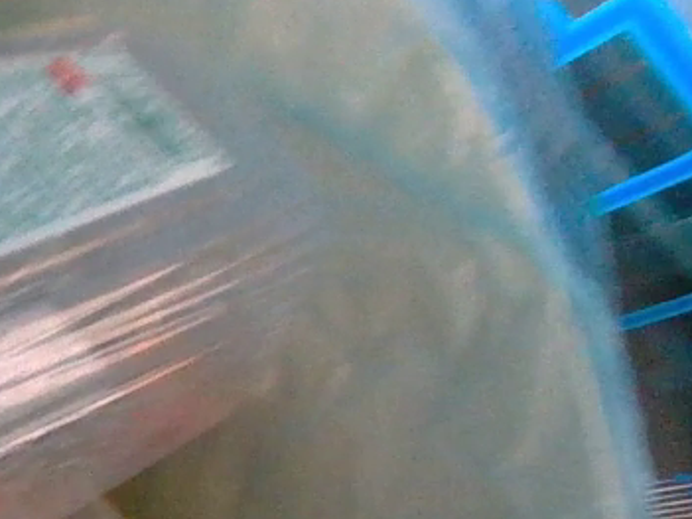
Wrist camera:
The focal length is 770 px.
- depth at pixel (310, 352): 0.19 m
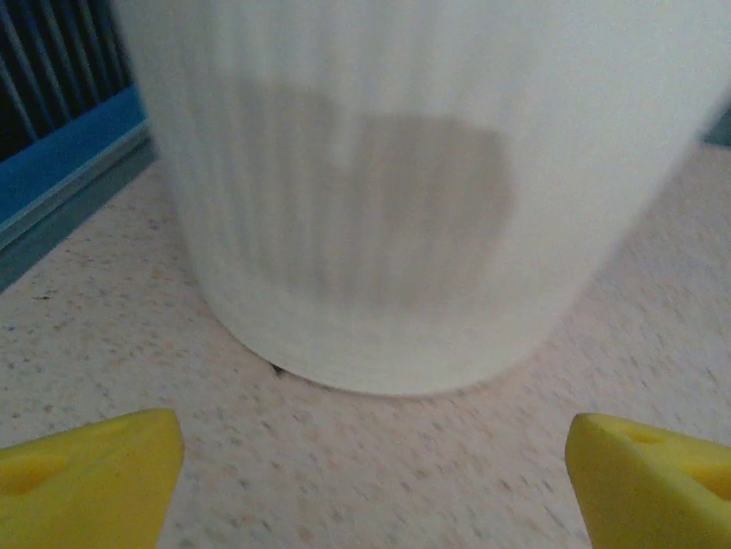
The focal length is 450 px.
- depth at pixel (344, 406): 0.19 m
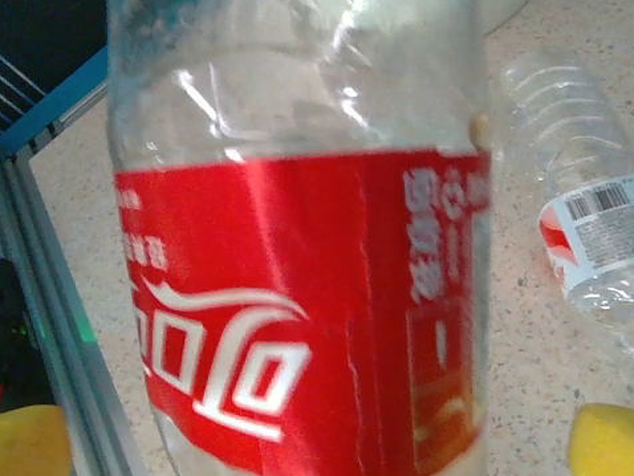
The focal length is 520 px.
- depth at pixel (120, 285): 0.45 m
